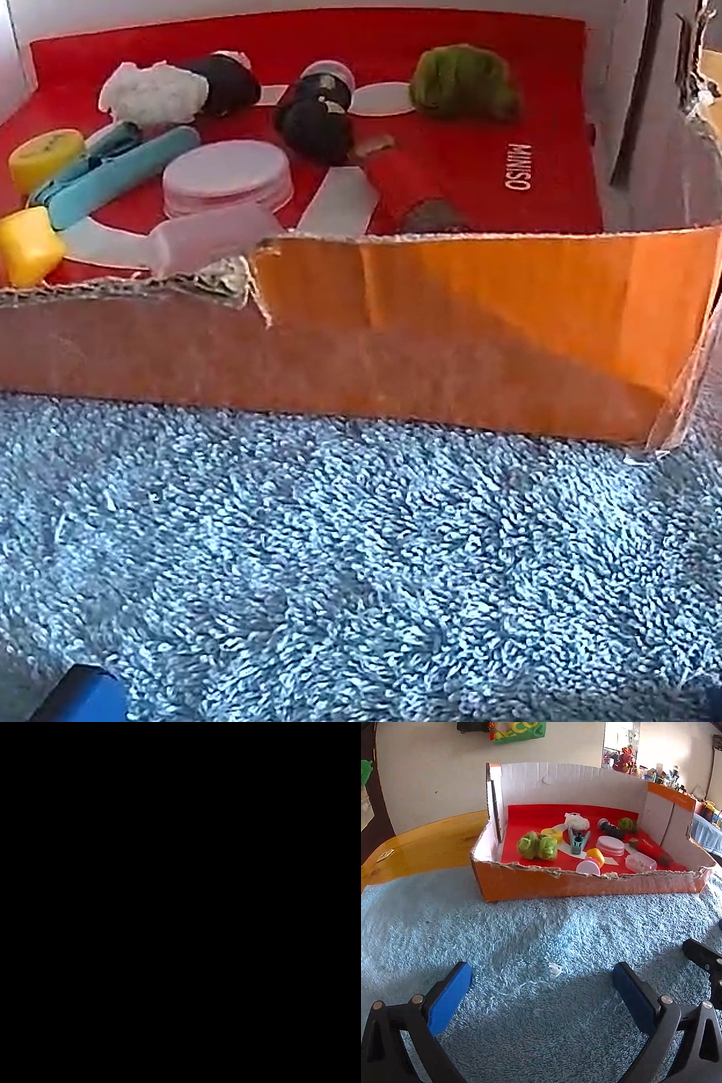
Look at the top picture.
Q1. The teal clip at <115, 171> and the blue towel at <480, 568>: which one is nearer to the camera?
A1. That would be the blue towel.

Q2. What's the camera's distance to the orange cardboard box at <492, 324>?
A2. The depth is 10.7cm.

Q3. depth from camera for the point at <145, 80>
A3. Depth: 23.0cm.

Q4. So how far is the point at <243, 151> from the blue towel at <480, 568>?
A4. I get 15.0cm.

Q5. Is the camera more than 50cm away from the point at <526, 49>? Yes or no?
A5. no

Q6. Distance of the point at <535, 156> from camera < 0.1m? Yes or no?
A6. no

